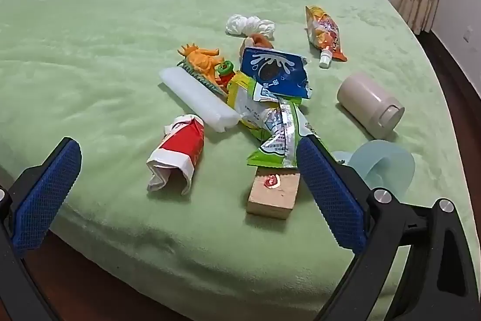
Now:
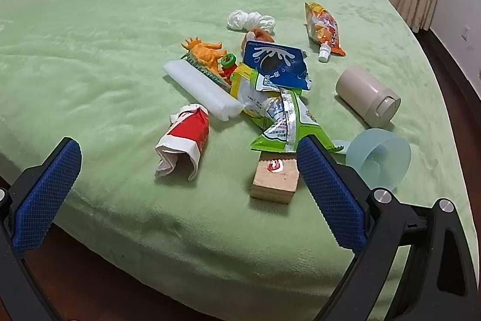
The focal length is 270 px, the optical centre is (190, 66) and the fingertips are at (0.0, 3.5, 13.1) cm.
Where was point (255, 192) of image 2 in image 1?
[252, 208]
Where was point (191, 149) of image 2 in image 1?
[184, 164]
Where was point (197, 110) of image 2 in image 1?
[192, 121]
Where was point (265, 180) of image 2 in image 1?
[262, 196]
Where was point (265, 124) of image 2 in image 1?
[262, 136]
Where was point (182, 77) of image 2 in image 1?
[177, 85]
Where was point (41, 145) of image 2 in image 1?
[33, 154]
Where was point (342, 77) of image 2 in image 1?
[343, 84]
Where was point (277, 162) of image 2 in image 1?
[274, 177]
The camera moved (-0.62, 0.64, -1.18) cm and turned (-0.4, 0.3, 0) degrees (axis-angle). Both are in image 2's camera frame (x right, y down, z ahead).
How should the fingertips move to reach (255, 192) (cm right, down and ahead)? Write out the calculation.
Same point in image 1: (252, 208)
Lens distortion: too large to triangulate
Depth by eye ≈ 19.4 cm
Right of the camera ≈ 5.3 cm
Down from the camera ≈ 10.1 cm
Offset = (right, down, depth) - fingertips = (5.3, 10.1, 19.4) - (0.0, 3.5, 13.1) = (5.3, 6.6, 6.3) cm
Would the fingertips close on that exact spot? no
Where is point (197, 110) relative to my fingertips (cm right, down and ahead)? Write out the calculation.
Same point in image 1: (192, 121)
Lens distortion: small
With the camera's turn undone = (192, 121) rotated by (0.4, -0.3, 0) degrees = (191, 119)
Parallax in y = 119 - 110 = 9 px, too small to triangulate
Depth by eye ≈ 26.4 cm
Right of the camera ≈ 0.8 cm
Down from the camera ≈ 4.4 cm
Offset = (right, down, depth) - fingertips = (0.8, 4.4, 26.4) - (0.0, 3.5, 13.1) = (0.8, 0.9, 13.3) cm
Would the fingertips close on that exact spot? no
